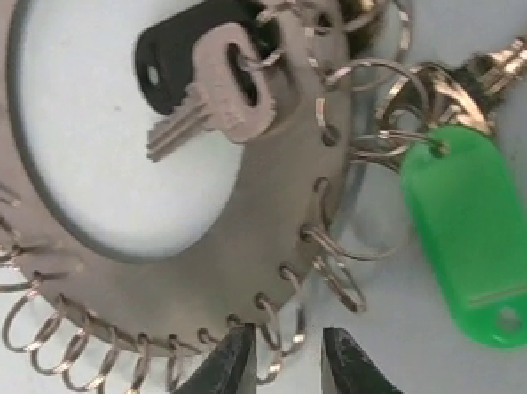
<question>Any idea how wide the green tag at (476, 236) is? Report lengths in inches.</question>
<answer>0.9 in</answer>
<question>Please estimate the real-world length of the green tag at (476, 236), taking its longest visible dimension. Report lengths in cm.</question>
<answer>4.9 cm</answer>
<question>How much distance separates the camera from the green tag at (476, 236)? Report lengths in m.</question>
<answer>0.145 m</answer>
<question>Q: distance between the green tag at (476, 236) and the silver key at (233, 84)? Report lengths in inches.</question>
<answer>2.5 in</answer>
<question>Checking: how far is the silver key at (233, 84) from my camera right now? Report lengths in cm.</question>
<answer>15.8 cm</answer>
